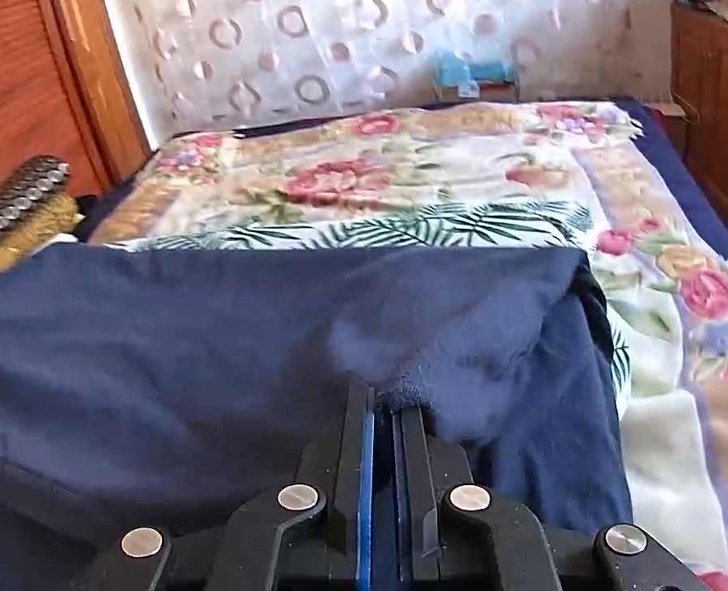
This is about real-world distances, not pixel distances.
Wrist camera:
Between the spot at (431, 112) and the spot at (585, 168), what's the distance?
Answer:
Roughly 0.53m.
Between the spot at (628, 50) and the spot at (706, 83), what's the distance?
Answer:
Roughly 0.39m.
Between the spot at (724, 334) and the spot at (675, 133), what's the distance?
Answer:
Roughly 1.50m.
what depth is the spot at (585, 168) at
Answer:
The spot at (585, 168) sits about 1.00m away.
What distance is the spot at (724, 334) from the camera at?
Answer:
I'd estimate 0.56m.
Say the depth of the spot at (28, 14).
Answer:
Around 0.99m.
What is the depth value of the spot at (628, 50)?
Answer:
Its depth is about 1.67m.
Checking: how far is the spot at (431, 112) from my camera right now?
Answer:
I'd say 1.36m.
